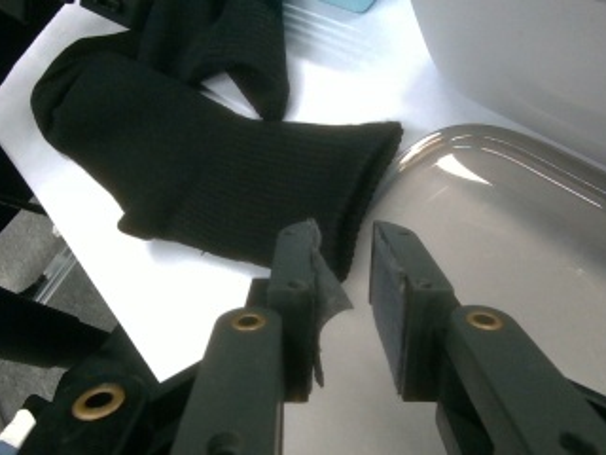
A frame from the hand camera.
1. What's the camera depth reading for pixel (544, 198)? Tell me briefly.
The camera is 141 millimetres from pixel (544, 198).
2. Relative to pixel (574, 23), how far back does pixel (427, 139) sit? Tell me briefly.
By about 79 millimetres.
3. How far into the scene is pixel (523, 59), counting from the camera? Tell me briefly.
Pixel (523, 59) sits about 115 millimetres away.
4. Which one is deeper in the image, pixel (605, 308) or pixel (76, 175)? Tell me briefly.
Pixel (76, 175) is further away.
